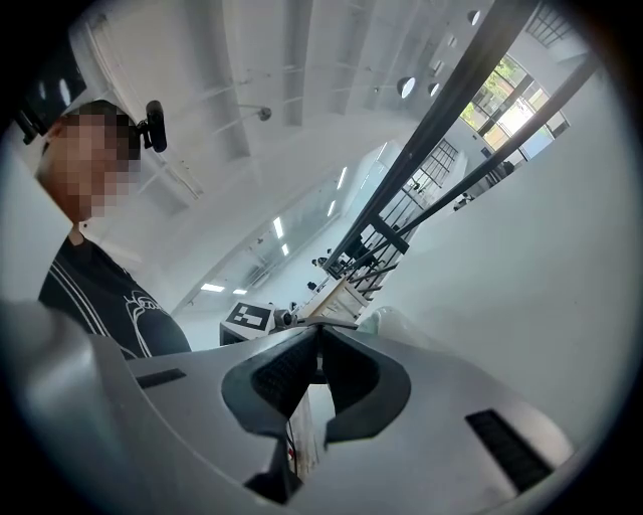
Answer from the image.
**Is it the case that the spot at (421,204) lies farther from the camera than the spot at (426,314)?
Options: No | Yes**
Yes

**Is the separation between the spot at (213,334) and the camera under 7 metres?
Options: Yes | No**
Yes

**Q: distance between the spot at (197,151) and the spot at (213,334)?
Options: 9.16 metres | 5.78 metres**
5.78 metres

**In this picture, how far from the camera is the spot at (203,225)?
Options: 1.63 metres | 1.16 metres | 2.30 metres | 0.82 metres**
2.30 metres

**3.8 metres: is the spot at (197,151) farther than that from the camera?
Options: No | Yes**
No

